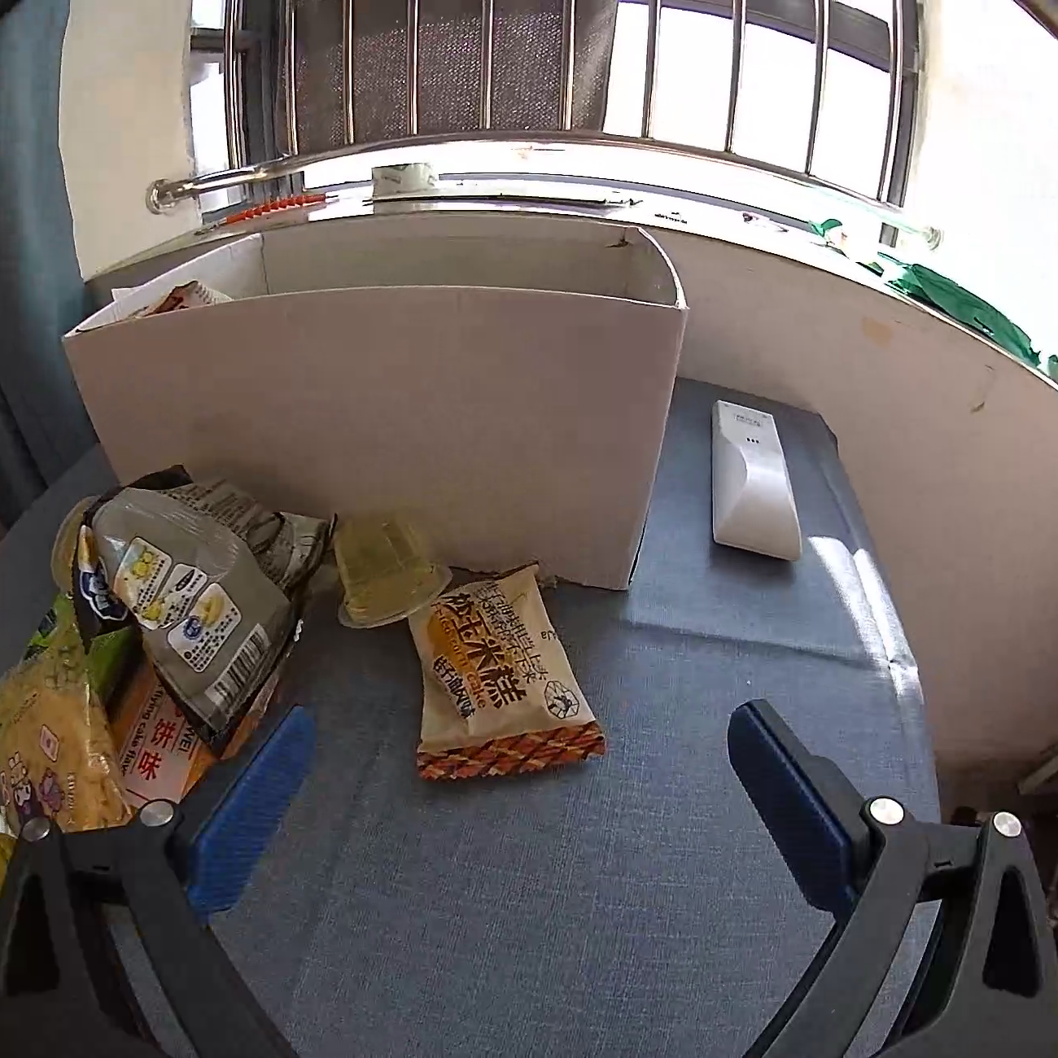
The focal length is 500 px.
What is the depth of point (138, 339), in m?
0.15
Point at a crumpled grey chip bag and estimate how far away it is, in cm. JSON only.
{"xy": [193, 587], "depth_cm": 13.4}
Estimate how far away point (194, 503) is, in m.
0.15
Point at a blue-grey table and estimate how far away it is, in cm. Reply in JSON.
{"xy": [608, 896], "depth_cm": 12.4}
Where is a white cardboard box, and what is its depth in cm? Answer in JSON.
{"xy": [380, 424], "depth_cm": 16.7}
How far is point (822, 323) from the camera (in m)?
0.30
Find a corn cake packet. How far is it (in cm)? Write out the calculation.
Location: (498, 676)
Endpoints: (422, 698), (568, 659)
Apparent size = sqrt((568 - 422)**2 + (698 - 659)**2) = 151 px
Actual size ~ 5.1 cm
Distance from the camera = focal length * actual size / apparent size = 500 * 5.1 / 151 = 16.9 cm
